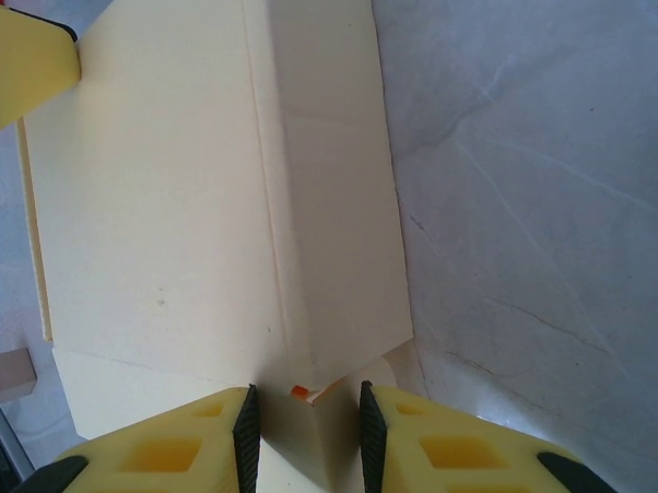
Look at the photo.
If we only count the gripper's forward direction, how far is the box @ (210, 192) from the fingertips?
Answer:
Around 0.025 meters forward.
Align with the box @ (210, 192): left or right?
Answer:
Pretty sure it's left.
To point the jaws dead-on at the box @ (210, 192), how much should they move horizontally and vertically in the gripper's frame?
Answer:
The gripper should go 0.023 meters left and 0.041 meters up.
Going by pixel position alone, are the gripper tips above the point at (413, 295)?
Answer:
No.
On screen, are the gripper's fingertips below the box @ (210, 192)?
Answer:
Yes.
